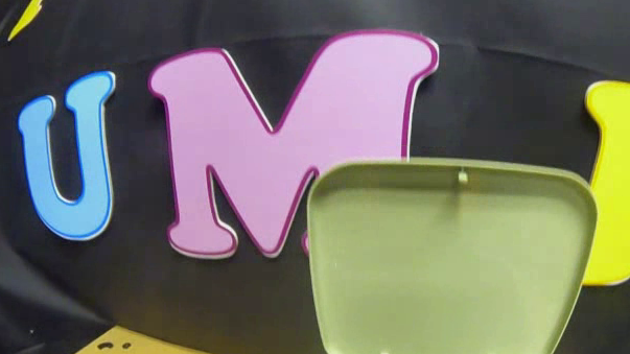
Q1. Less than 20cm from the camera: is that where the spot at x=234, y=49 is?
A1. No.

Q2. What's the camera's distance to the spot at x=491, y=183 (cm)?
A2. 17.8

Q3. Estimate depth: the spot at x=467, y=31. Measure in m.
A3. 0.293

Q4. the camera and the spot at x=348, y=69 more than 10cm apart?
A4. Yes.

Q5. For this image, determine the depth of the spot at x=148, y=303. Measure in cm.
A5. 54.8

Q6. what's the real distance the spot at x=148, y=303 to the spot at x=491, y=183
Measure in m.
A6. 0.625

